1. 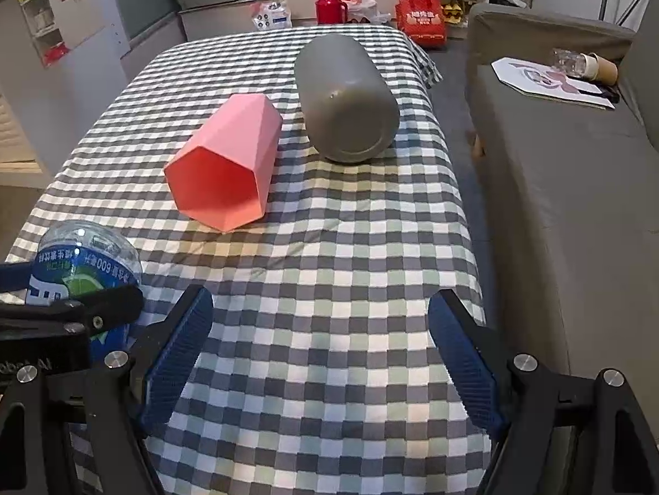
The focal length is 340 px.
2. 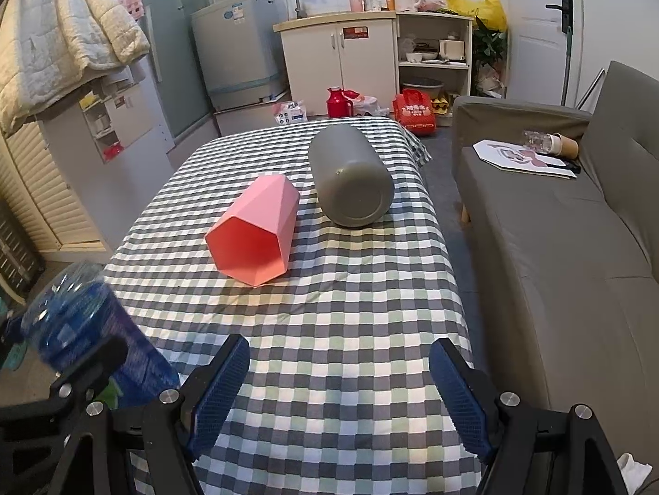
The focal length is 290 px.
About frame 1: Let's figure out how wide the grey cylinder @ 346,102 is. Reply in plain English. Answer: Somewhere near 6.3 centimetres.
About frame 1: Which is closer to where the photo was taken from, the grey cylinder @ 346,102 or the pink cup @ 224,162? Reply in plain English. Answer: The pink cup, by the look of it.
